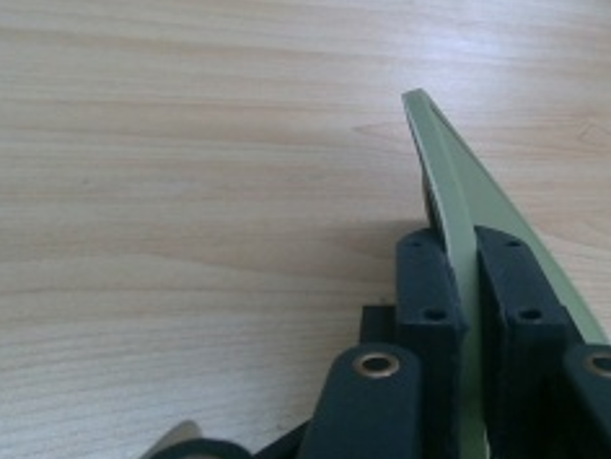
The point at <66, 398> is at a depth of 165 mm.
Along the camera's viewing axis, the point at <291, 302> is 193 mm out.
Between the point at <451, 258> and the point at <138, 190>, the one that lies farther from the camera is the point at <138, 190>.
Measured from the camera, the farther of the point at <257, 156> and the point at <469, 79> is the point at <469, 79>.
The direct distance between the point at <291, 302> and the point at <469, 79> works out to 162 mm.
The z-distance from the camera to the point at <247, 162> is 222 mm.
